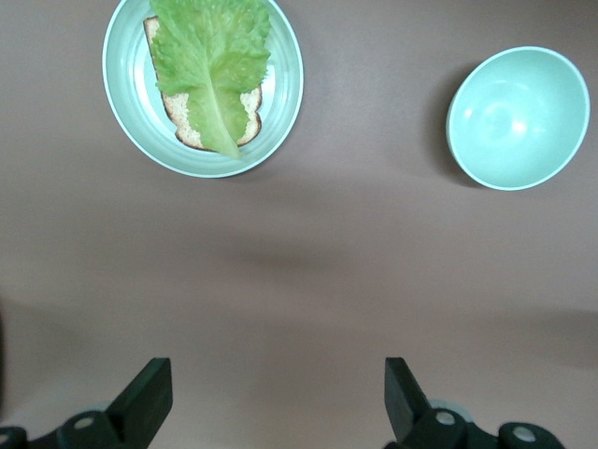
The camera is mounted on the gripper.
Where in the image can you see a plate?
150,131

